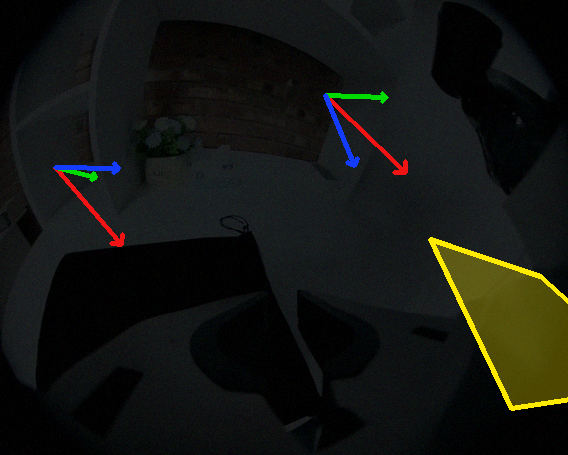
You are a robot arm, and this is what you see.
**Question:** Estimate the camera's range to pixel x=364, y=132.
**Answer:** ~15.4 in.

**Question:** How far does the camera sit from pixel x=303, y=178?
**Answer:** ~22.8 in.

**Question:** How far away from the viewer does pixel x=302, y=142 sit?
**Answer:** ~22.9 in.

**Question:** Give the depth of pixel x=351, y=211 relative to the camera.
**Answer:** ~18.1 in.

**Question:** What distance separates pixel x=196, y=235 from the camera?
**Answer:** ~7.9 in.

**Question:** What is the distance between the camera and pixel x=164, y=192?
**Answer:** ~10.5 in.

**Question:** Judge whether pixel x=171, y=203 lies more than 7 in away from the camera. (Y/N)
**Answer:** Y.

